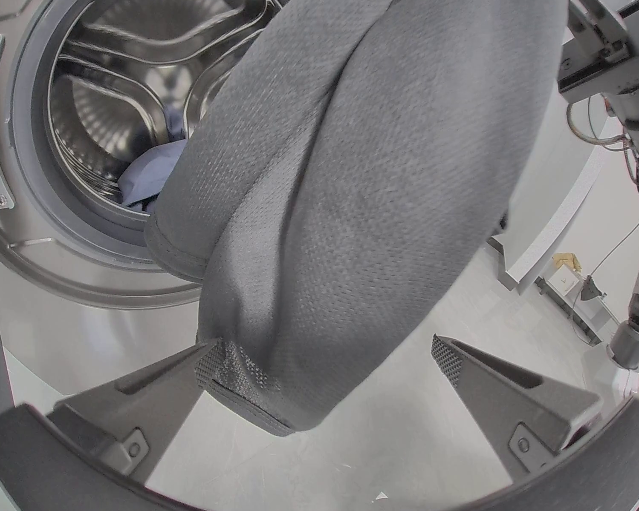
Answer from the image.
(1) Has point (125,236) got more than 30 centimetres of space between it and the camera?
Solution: no
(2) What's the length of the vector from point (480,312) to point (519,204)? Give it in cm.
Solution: approximately 176.5 centimetres
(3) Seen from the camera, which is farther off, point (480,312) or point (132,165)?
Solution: point (480,312)
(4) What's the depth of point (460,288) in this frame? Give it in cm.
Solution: approximately 109.2 centimetres
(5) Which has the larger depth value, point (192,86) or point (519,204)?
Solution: point (519,204)
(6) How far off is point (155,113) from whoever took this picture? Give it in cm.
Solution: approximately 29.3 centimetres
